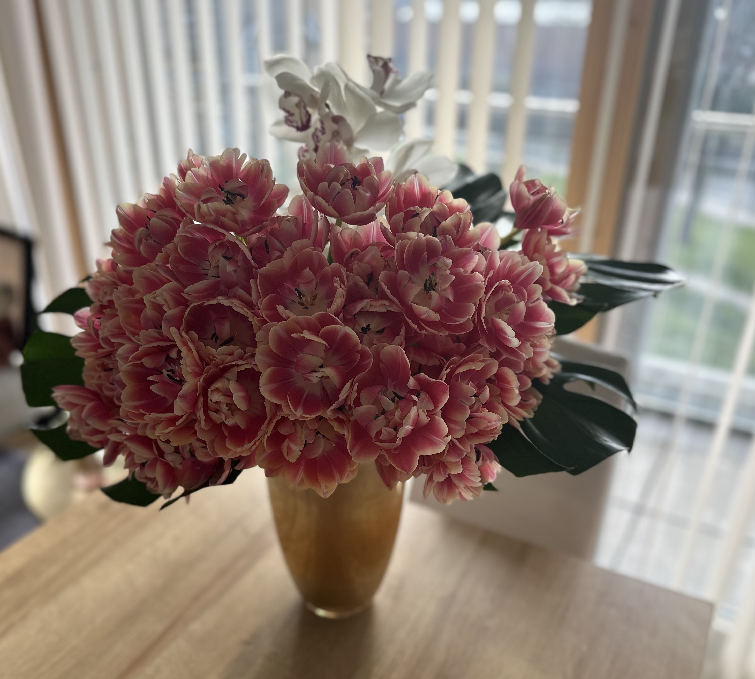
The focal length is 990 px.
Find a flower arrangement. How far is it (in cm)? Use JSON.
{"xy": [326, 322], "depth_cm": 77.6}
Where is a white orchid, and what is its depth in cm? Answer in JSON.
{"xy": [343, 105], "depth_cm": 94.9}
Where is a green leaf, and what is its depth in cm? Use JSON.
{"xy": [568, 425], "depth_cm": 88.1}
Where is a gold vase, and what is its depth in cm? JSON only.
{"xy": [337, 539], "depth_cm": 98.8}
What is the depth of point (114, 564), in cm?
115.9
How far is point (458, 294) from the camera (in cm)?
79.5
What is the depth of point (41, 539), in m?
1.199
